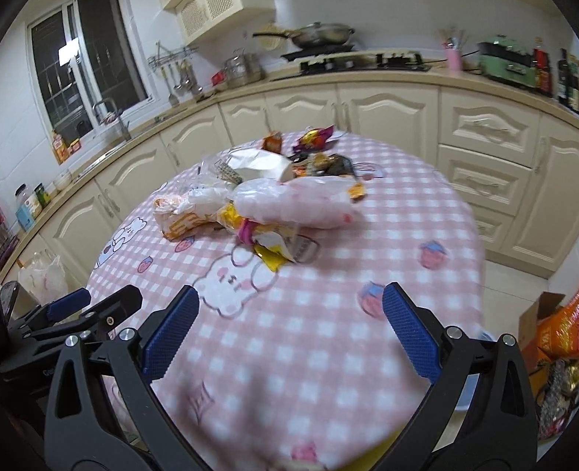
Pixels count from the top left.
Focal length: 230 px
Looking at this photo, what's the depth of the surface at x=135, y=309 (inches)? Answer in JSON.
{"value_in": 4.8}
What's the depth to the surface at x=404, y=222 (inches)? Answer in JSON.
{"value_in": 8.1}
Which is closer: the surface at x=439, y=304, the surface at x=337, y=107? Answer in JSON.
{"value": "surface at x=439, y=304"}
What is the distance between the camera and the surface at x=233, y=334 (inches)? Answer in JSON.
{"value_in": 6.6}
